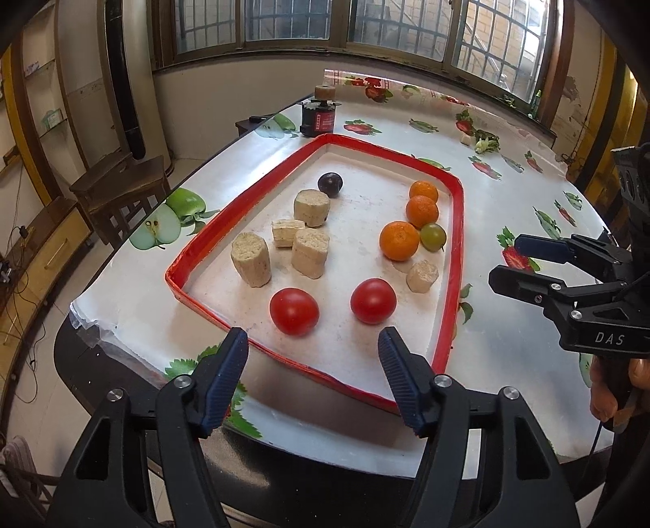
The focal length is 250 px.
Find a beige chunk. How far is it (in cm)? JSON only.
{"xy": [249, 252], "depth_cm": 17.3}
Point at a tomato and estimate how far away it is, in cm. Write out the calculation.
Position in the image: (294, 310)
Edges: (275, 293), (311, 329)
Apparent size = sqrt((311 - 275)^2 + (329 - 293)^2) = 51 px
Real size ≈ 3.4 cm
Depth = focal length * real size / apparent size = 250 * 3.4 / 51 = 16.7 cm
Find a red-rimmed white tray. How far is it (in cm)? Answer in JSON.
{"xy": [337, 354], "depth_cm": 16.6}
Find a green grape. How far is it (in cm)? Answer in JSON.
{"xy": [432, 235], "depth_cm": 22.0}
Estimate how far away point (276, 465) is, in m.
0.11
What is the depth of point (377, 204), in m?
0.27
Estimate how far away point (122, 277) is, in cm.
17.8
